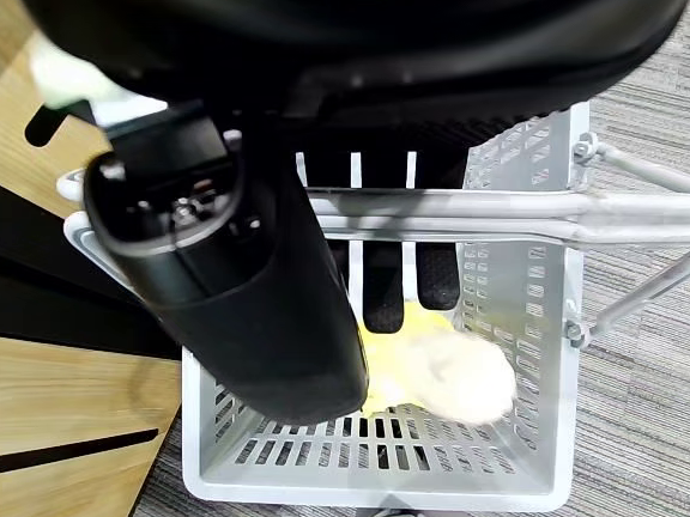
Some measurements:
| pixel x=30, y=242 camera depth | 11 inches |
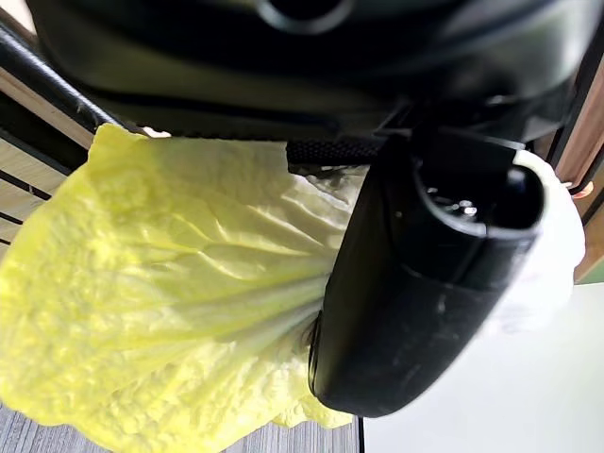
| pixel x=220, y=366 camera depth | 4 inches |
